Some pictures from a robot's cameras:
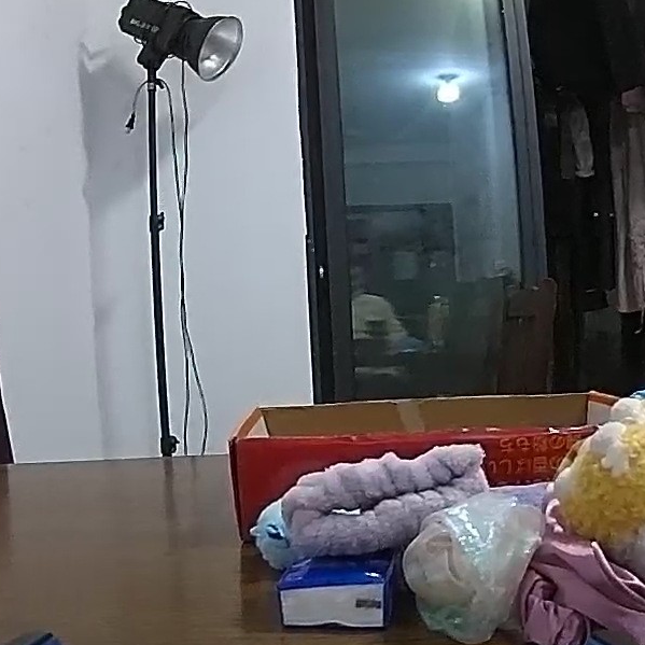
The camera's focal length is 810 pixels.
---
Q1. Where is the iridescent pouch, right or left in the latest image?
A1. right

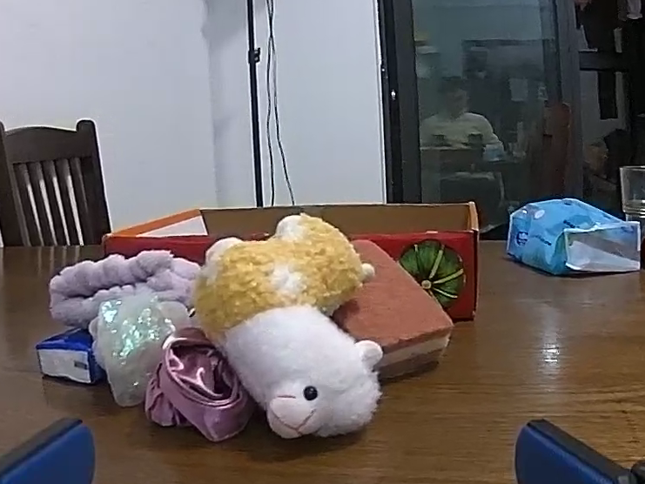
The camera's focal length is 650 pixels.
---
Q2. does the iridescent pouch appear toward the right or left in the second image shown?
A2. left

